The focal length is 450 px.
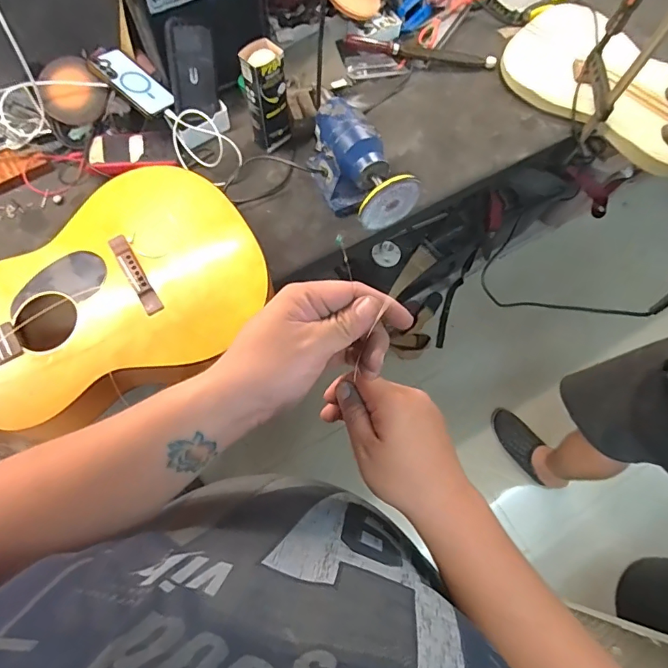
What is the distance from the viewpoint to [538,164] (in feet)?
4.24

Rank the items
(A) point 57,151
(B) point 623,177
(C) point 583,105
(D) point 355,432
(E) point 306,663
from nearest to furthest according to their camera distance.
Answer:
(E) point 306,663 → (D) point 355,432 → (A) point 57,151 → (C) point 583,105 → (B) point 623,177

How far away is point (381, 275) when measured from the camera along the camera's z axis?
1.28m

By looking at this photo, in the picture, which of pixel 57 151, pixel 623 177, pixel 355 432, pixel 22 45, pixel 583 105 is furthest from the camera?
pixel 623 177

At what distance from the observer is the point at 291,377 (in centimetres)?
31.5

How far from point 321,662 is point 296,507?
15.1 centimetres

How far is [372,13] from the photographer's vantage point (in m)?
1.01

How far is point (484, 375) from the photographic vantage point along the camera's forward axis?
1522 mm

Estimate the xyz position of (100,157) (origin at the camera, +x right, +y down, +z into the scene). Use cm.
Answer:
(-45.7, -34.5, 88.3)

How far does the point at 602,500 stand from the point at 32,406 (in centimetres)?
150.4

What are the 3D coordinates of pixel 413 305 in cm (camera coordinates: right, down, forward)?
(28.1, -10.1, 160.0)

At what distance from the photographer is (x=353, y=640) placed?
0.770 feet

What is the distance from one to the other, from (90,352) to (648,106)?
121.1cm

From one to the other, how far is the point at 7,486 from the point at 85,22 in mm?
905

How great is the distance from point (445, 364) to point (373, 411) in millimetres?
1272

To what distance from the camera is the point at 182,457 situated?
12.60 inches

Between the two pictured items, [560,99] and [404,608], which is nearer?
[404,608]

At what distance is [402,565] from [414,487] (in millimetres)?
57

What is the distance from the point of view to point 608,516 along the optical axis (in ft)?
4.49

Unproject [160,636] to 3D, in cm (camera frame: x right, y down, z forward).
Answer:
(-8.2, 14.3, 21.4)

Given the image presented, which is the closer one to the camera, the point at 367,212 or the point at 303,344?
the point at 303,344

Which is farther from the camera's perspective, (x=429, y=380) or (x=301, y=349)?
(x=429, y=380)

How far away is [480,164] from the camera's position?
0.95m
